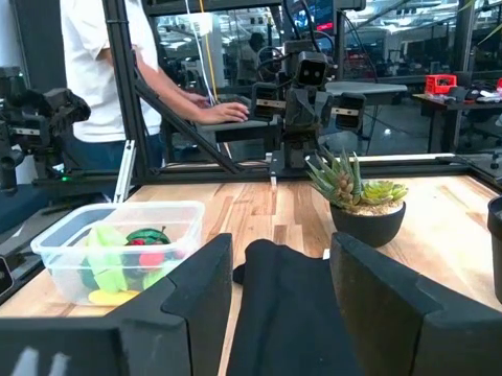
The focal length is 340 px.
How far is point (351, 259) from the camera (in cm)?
8.6
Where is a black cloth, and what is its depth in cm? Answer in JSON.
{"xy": [291, 335], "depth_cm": 30.9}
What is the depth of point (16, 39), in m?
2.71
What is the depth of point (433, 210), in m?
0.57
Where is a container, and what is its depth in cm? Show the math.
Pixel: (63, 250)
Opposite edges: (46, 267), (201, 224)
Size in pixels = sqrt((201 - 46)^2 + (267 - 224)^2) = 161 px
Physical size: about 16.6 cm
Distance from the camera = focal length * physical size / size in pixels = 340 * 16.6 / 161 = 35.1 cm
